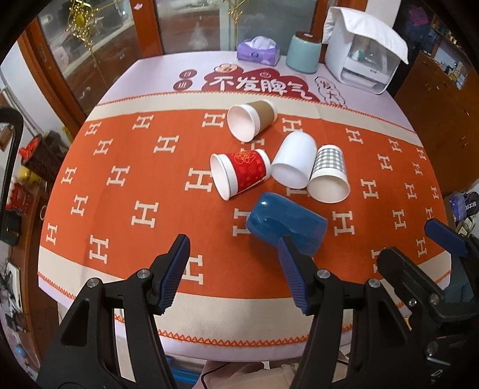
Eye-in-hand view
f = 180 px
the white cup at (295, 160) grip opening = 6.5 centimetres.
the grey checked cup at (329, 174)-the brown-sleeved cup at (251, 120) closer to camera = The grey checked cup.
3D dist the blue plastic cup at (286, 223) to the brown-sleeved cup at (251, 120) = 18.7 centimetres.
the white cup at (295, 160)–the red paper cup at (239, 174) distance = 9.1 centimetres.
